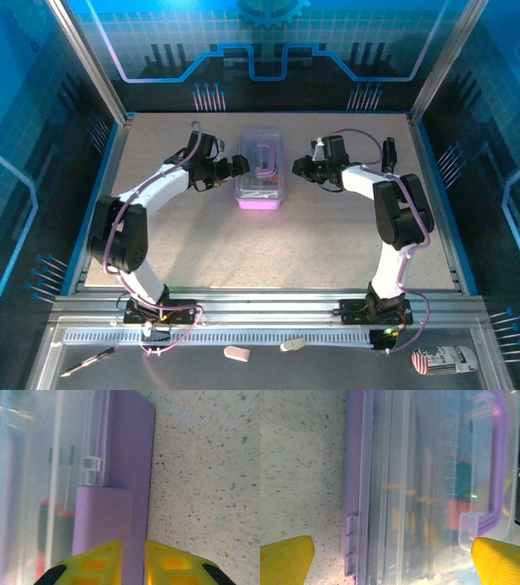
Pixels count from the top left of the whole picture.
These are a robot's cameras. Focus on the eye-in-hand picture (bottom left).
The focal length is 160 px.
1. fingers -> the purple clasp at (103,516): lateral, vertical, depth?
left 2.0 cm, up 0.6 cm, forward 2.3 cm
